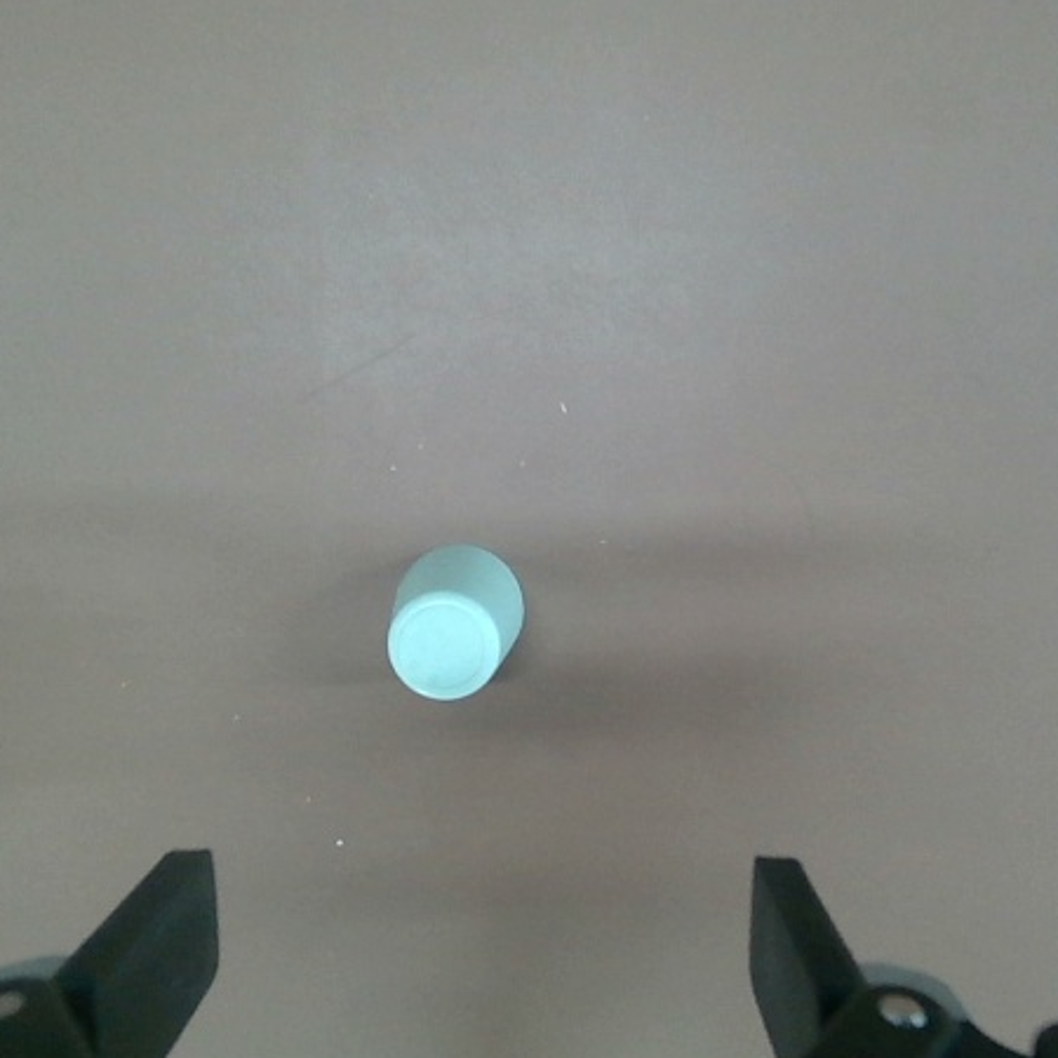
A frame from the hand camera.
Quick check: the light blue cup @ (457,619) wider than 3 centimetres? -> Yes
